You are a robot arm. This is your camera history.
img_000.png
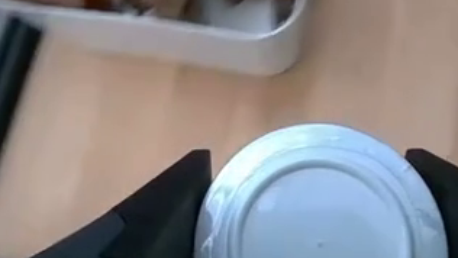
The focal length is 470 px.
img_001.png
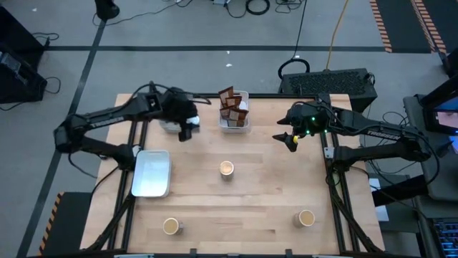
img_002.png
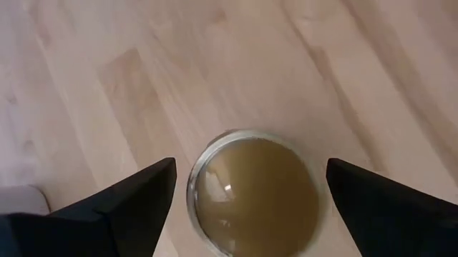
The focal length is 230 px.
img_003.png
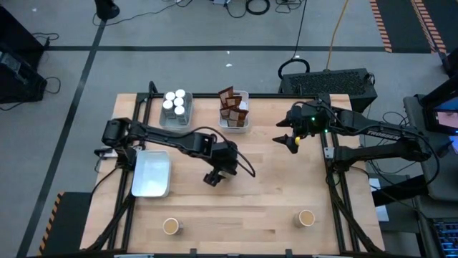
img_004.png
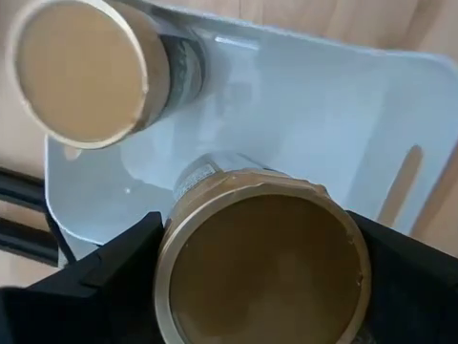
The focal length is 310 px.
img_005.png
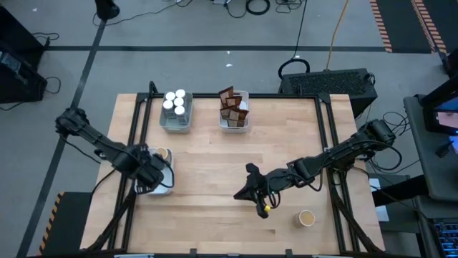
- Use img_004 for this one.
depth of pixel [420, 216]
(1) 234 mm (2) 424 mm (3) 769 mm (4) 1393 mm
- (1) 234 mm
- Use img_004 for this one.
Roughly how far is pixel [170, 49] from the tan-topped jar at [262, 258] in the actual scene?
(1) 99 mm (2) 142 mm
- (1) 99 mm
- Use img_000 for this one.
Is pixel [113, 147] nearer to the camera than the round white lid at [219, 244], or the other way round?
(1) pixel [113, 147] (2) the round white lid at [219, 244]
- (2) the round white lid at [219, 244]
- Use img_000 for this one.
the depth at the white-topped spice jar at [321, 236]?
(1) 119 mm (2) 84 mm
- (2) 84 mm
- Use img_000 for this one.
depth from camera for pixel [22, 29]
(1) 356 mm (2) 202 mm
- (1) 356 mm
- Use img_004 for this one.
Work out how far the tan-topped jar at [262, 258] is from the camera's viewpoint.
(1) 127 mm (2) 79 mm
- (2) 79 mm
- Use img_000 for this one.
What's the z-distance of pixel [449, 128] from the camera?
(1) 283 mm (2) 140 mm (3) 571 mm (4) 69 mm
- (1) 283 mm
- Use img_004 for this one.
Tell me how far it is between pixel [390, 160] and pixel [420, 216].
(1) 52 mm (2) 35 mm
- (1) 52 mm
